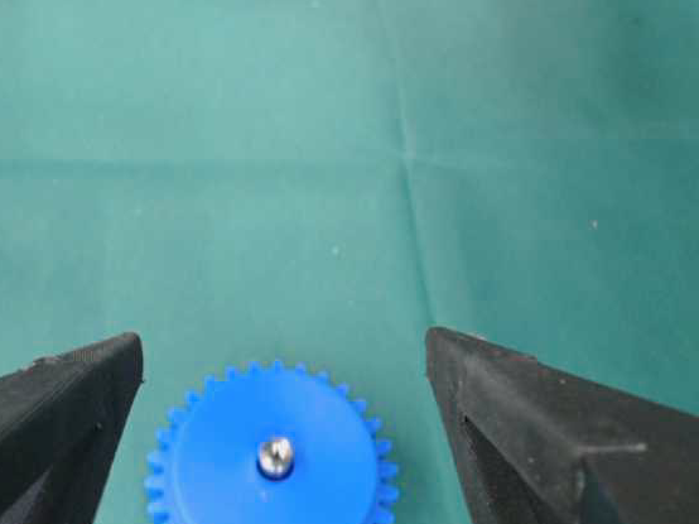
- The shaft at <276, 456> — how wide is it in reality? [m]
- About 0.011 m.
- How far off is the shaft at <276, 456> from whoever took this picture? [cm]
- About 28.0 cm.
